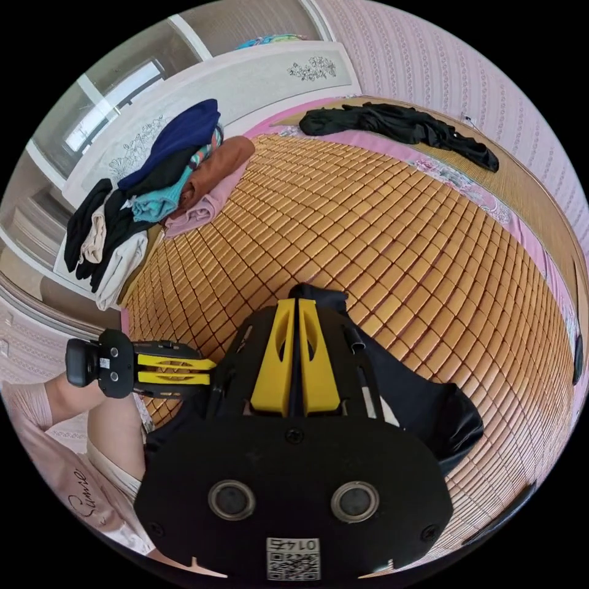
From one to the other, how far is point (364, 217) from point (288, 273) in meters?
0.191

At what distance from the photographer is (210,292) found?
36.0 cm

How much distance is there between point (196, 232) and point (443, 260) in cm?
62.9

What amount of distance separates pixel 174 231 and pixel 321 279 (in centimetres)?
55.7

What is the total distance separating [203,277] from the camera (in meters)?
0.385

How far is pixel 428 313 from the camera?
0.716 ft

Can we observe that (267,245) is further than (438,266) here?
Yes

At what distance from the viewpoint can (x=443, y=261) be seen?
233 mm

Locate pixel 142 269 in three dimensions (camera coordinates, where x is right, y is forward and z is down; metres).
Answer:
(-0.596, 0.529, -0.122)

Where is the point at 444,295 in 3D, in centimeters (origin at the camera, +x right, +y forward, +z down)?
(24.8, 21.7, -0.8)

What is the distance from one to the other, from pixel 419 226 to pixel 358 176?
0.654ft

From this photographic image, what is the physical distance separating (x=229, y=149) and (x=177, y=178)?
0.644 ft

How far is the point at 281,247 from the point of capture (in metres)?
0.336

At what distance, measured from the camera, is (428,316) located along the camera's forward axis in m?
0.217

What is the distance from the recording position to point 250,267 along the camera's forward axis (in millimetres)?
345

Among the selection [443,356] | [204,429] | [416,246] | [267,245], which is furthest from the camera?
[267,245]

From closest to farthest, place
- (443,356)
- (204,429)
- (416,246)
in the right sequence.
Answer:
(204,429), (443,356), (416,246)

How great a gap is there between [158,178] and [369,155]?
580 millimetres

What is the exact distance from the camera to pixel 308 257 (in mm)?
311

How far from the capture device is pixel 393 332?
0.750 ft

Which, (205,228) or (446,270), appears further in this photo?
(205,228)

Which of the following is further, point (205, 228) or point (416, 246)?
point (205, 228)

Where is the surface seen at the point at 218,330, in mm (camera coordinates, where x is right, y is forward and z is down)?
(-145, 320, 59)
